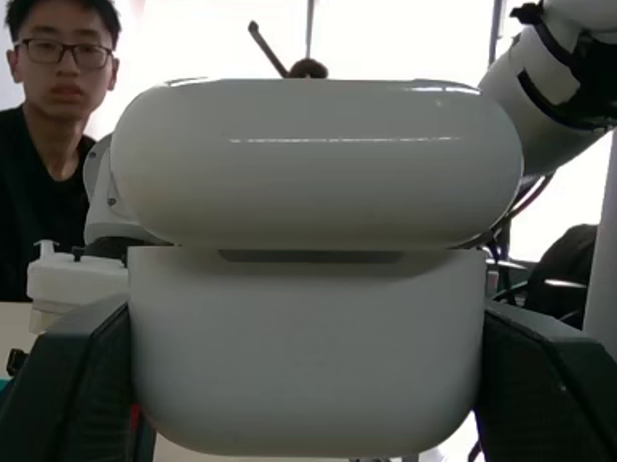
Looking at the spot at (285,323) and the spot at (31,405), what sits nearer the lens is the spot at (31,405).
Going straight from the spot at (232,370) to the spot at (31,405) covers 0.029 m.
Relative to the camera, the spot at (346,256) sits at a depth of 0.086 m.
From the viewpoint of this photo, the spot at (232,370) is 0.085 m away.
